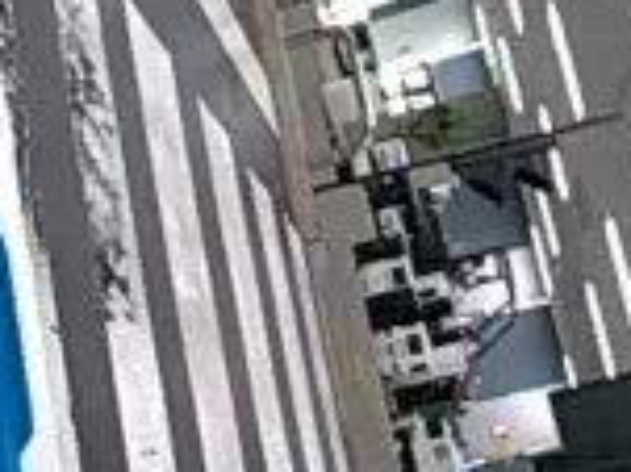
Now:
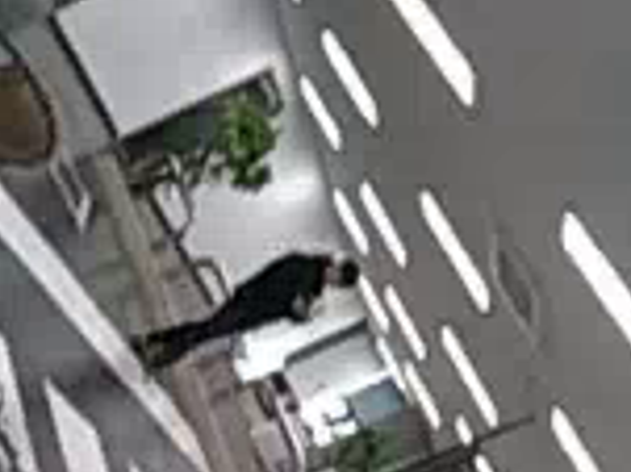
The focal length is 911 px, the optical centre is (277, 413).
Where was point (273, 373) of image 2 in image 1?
[356, 25]
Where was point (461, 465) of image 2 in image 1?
[534, 156]
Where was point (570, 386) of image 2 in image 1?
out of view
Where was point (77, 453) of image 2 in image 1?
[151, 79]
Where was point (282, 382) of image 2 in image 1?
[364, 37]
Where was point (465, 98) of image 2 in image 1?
out of view
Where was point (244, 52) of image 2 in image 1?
out of view
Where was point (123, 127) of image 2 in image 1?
out of view
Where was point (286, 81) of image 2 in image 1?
out of view
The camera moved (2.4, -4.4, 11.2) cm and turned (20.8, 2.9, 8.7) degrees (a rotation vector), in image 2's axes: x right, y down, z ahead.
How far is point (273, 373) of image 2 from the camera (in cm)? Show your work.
Match in image 1: (356, 25)
Lens distortion: small
Without the rotation = (356, 25) rotated by (-20.8, -2.9, -8.7) degrees = (274, 373)
Disparity in x = 274 - 273 = 1 px, too small to triangulate
Estimated depth: about 990.5 cm
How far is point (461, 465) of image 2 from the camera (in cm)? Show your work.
Match in image 1: (534, 156)
Lens distortion: small
Without the rotation = (534, 156) rotated by (-20.8, -2.9, -8.7) degrees = (460, 463)
Disparity in y = 463 - 465 = -2 px, too small to triangulate
Estimated depth: about 735.8 cm
